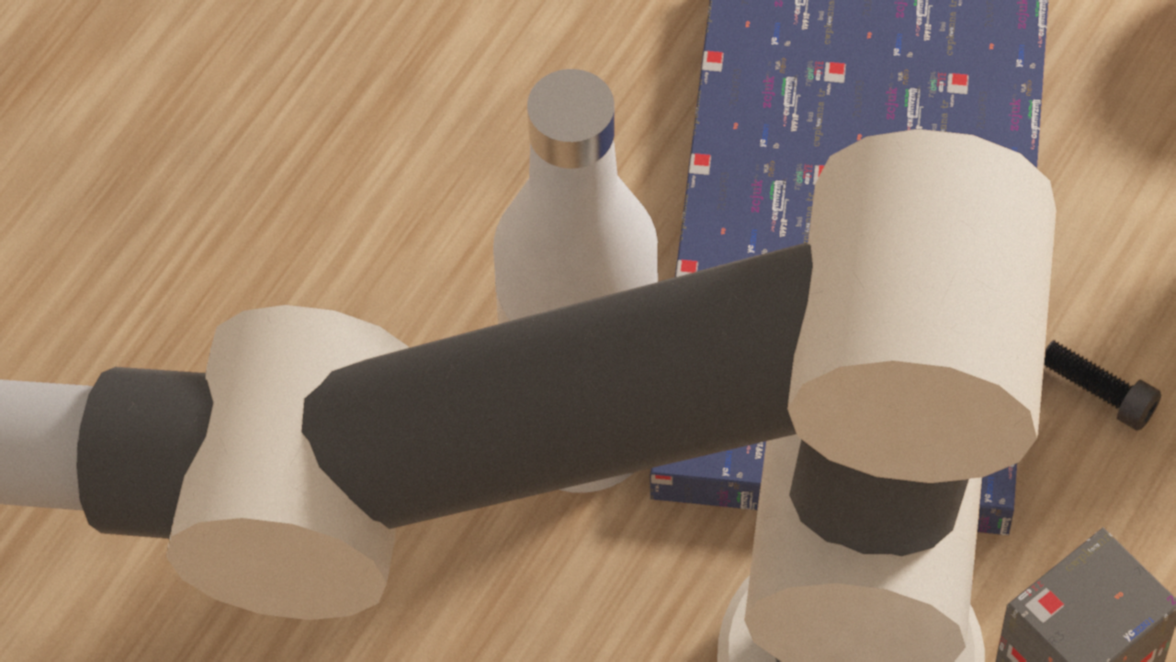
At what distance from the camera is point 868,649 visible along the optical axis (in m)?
1.24

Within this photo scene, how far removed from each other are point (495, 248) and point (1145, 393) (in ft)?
0.92

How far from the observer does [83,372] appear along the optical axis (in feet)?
4.75

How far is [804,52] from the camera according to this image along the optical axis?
1.49 m

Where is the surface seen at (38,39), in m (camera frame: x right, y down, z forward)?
(-0.234, -0.124, 1.528)

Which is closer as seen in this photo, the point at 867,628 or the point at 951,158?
the point at 951,158

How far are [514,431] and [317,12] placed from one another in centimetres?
41.3

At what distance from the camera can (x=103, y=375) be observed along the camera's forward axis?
1250 mm

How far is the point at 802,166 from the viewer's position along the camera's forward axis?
146.4 cm

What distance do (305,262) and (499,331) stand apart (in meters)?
0.30

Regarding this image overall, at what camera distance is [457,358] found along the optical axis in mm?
1184

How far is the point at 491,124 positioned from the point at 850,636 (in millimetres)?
354

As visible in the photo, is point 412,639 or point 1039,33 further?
point 1039,33

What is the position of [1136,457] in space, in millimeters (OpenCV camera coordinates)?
(217, 50, 1421)

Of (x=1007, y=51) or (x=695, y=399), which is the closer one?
(x=695, y=399)

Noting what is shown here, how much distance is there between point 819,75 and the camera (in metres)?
1.49

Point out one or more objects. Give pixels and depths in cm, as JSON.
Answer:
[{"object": "bolt", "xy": [1105, 385], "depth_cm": 142.3}]

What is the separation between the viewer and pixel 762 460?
1397mm
